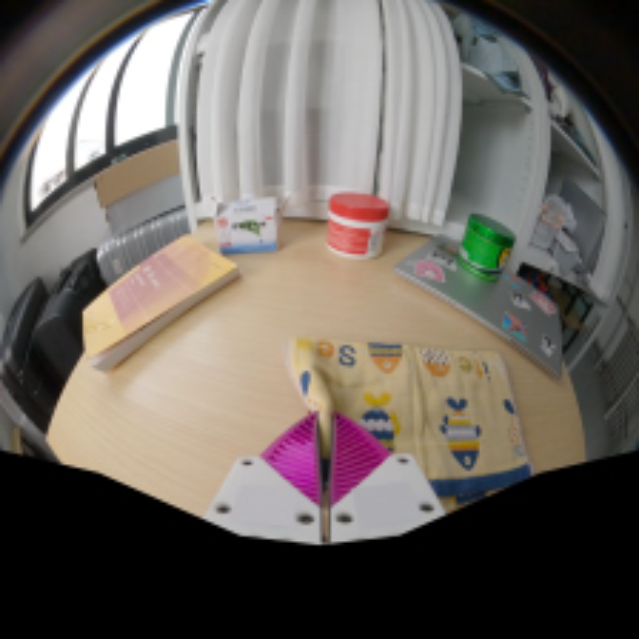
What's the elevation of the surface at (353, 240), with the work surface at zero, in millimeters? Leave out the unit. 36
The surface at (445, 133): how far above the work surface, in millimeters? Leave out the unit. 233
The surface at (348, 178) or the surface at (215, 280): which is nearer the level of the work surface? surface at (215, 280)
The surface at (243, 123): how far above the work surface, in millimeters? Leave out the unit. 221
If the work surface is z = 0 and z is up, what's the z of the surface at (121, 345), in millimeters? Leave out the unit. 19
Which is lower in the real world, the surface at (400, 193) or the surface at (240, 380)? surface at (240, 380)
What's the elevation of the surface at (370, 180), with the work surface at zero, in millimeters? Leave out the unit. 110
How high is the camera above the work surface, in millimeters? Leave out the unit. 199
